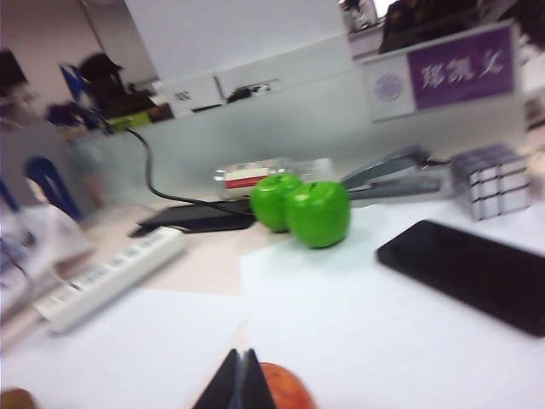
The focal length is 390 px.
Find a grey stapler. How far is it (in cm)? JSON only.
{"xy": [407, 172], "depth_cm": 51.0}
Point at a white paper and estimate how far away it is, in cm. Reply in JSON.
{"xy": [146, 353], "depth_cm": 39.2}
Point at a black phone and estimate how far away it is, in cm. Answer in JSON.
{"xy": [496, 277], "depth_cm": 32.2}
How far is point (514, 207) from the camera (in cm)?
41.3
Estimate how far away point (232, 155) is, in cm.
71.9
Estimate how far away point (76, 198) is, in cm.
89.1
